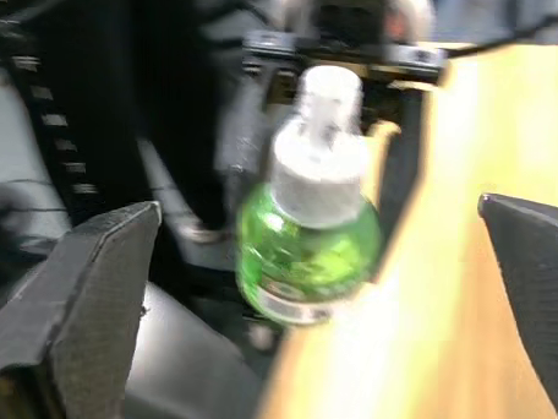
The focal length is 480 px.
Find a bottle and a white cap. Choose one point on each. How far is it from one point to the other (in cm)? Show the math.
Bottle: pixel (307, 224), depth ≈ 13.3 cm
White cap: pixel (321, 151), depth ≈ 12.4 cm
Offset across the image ≈ 2.0 cm
Depth offset = 13.3 - 12.4 = 0.9 cm
Total distance = √(offset across the image² + depth offset²) = √(2.0² + 0.9²) = 2.2 cm
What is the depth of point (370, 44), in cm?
19.1
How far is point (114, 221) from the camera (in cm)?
8.7
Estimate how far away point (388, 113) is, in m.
0.19
